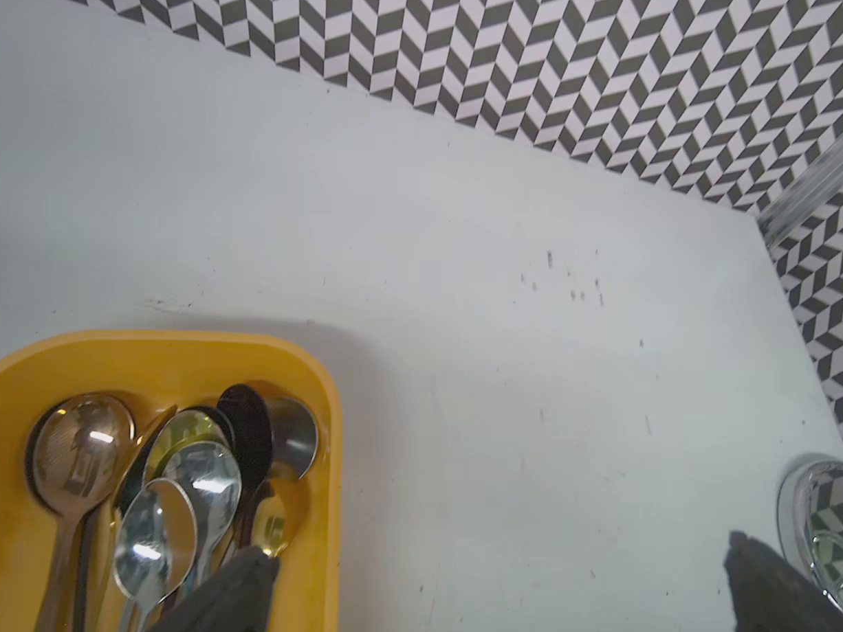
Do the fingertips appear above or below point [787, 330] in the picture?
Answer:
below
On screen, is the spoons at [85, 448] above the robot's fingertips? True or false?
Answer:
true
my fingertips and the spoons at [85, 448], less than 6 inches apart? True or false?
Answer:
false
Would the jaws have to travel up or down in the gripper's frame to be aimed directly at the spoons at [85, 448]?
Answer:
down
